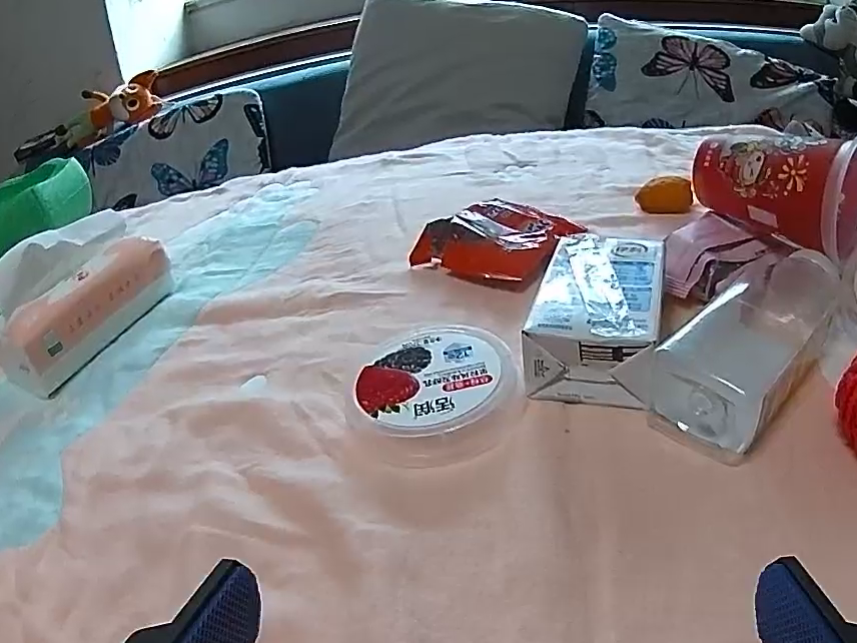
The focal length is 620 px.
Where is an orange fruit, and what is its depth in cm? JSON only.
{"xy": [663, 196], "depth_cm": 47.0}
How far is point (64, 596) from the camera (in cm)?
23.0
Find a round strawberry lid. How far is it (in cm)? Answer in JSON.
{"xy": [433, 387], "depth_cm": 30.0}
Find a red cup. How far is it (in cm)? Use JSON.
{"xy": [791, 186], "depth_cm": 32.2}
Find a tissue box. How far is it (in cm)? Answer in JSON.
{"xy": [80, 306], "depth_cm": 38.4}
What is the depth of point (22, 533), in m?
0.262
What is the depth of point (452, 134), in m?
1.197
